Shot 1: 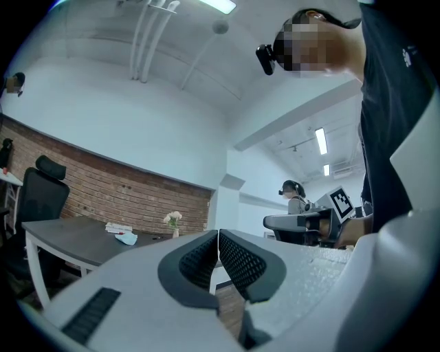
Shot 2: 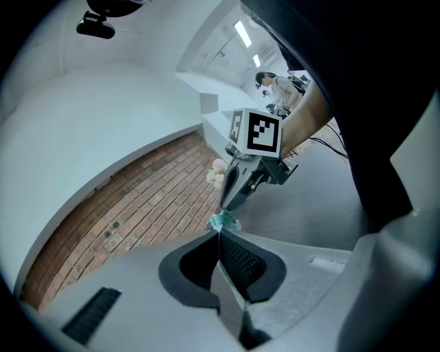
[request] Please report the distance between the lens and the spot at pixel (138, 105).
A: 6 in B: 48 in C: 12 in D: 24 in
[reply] D
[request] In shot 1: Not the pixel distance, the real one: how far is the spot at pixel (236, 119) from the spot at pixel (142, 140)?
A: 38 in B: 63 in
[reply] B
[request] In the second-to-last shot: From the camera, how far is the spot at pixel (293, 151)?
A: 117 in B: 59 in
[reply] A
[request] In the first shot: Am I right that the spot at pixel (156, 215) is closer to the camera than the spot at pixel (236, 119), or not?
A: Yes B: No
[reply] A
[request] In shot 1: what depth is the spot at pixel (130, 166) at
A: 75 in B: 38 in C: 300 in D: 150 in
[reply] B
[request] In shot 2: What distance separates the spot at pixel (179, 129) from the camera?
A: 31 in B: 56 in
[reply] A
